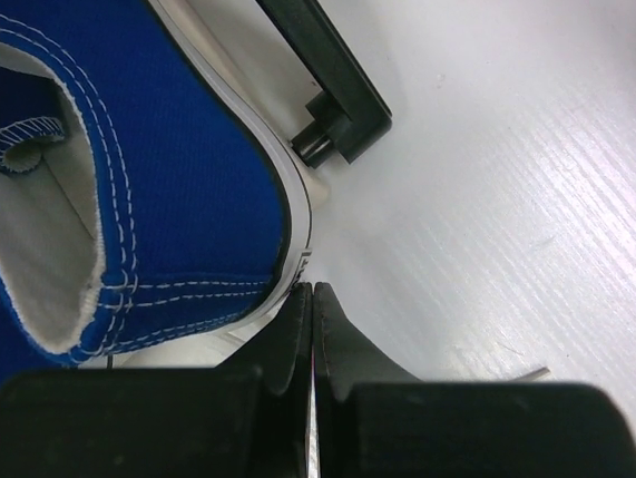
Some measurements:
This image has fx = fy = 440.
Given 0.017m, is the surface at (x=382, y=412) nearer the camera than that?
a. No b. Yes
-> a
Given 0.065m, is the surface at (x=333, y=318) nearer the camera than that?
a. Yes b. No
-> b
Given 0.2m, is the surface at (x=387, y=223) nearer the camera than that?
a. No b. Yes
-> b
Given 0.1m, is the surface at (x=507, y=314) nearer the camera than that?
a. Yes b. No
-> b
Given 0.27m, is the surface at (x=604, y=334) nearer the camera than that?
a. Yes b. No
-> a
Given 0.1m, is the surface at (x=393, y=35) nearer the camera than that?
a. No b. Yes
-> a
